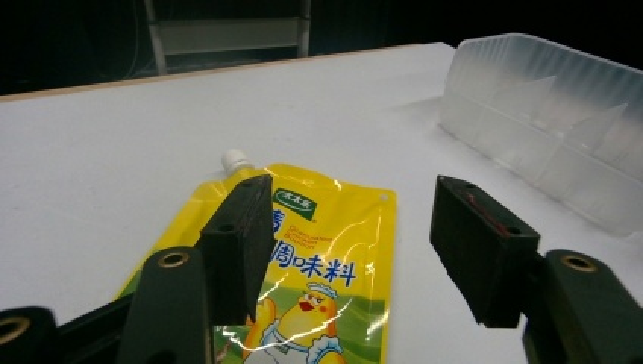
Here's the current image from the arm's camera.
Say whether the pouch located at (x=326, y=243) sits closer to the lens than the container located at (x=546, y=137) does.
yes
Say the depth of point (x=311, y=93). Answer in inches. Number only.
16.7
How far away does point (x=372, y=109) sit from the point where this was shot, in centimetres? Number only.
40.5
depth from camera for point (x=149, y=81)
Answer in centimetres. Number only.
40.8
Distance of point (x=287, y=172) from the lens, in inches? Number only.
10.6
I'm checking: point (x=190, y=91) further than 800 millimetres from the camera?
no
